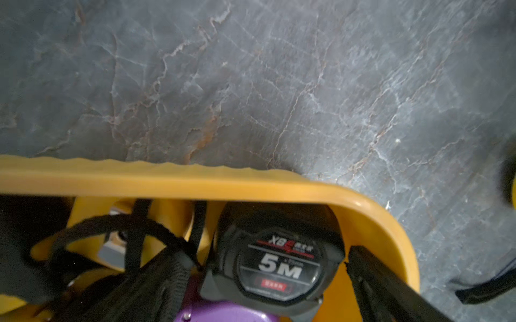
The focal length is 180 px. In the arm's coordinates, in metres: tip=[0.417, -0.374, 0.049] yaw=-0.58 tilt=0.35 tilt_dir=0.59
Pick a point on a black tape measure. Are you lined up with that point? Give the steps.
Black tape measure: at (276, 256)
Going straight down, the gripper lands at: (259, 259)
Gap right in the picture: about 0.006 m
Gap up in the picture: about 0.010 m
Picture right, in the arm's axes = (cos(yaw), sin(yaw)) = (cos(-0.58), sin(-0.58)) = (0.836, -0.548)
Picture up, in the arm's axes = (-sin(yaw), cos(yaw)) = (0.548, 0.836)
Move = gap right * picture right + gap up * picture up = 0.006 * (0.836, -0.548) + 0.010 * (0.548, 0.836) = (0.010, 0.005) m
New position = tip + move = (0.417, -0.374) + (0.010, 0.005) = (0.427, -0.369) m
Distance to move = sqrt(0.010^2 + 0.005^2) = 0.011 m
Lined up (within 0.02 m)? 0.011 < 0.02, so yes
